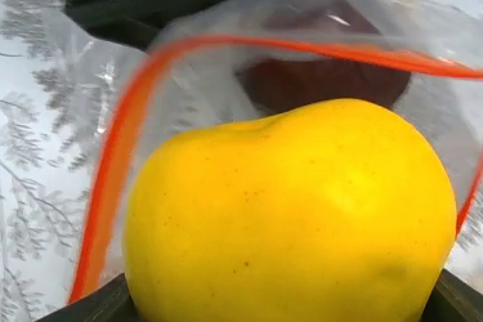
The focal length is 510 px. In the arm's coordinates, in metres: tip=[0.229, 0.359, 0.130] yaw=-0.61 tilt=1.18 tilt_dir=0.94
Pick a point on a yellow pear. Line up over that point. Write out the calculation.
Yellow pear: at (289, 260)
Where the gripper would land: (290, 266)
Error right in the picture ≈ -0.001 m
Error up in the picture ≈ -0.008 m
Picture right, in the arm's axes = (cos(yaw), sin(yaw)) = (cos(-0.61), sin(-0.61)) = (0.820, -0.573)
Picture up, in the arm's axes = (-sin(yaw), cos(yaw)) = (0.573, 0.820)
Move = error right * picture right + error up * picture up = -0.001 * (0.820, -0.573) + (-0.008) * (0.573, 0.820) = (-0.005, -0.006) m
Target = tip + move = (0.229, 0.359) + (-0.005, -0.006) = (0.224, 0.353) m
Distance to move = sqrt((-0.005)^2 + (-0.006)^2) = 0.008 m
Lined up before the move (within 0.02 m)? 0.008 < 0.02, so yes
